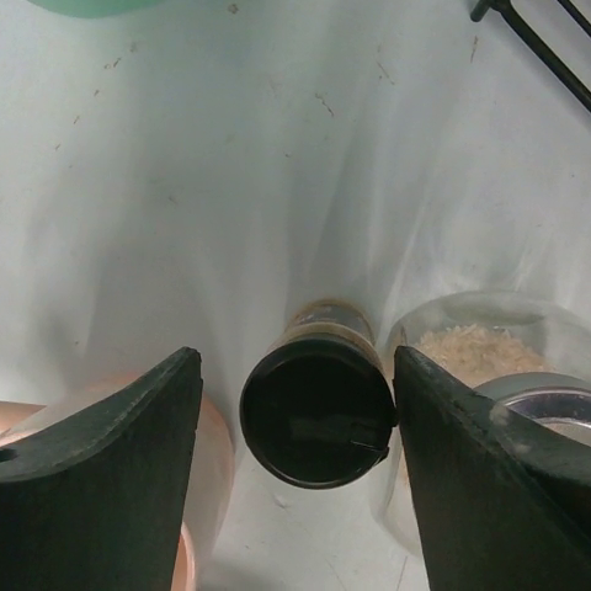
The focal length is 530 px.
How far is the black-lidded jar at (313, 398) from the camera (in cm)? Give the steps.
Physical span ≈ 3.9 cm
Endpoints: (241, 420), (383, 377)
Span in pixels = √((383 - 241)² + (420 - 377)²) = 148 px
Depth = focal length · physical span / span in pixels = 530 · 3.9 / 148 = 14.0 cm
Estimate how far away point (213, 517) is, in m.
0.194
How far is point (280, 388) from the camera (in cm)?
13.7
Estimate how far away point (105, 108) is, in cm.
23.6
